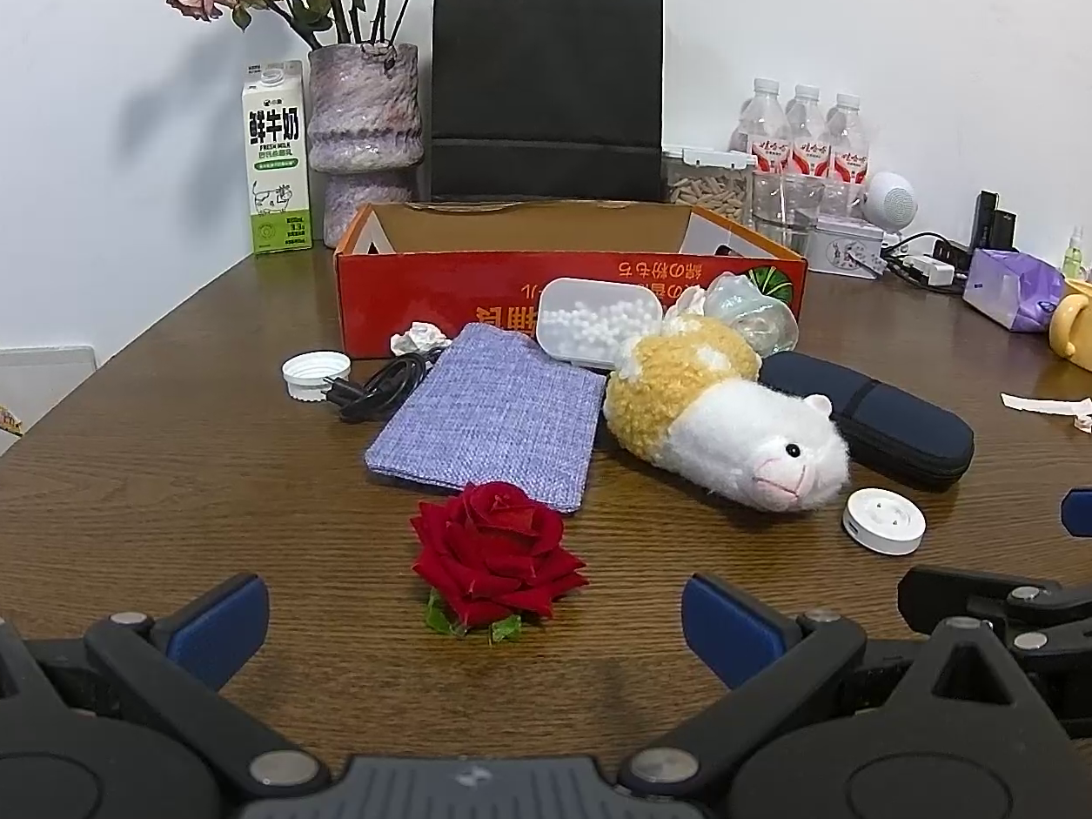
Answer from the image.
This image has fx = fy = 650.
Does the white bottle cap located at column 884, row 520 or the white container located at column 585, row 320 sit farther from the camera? the white container
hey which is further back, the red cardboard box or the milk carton the milk carton
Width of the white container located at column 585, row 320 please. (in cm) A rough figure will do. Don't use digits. six centimetres
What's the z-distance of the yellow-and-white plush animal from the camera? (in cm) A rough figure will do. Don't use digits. twenty-seven centimetres
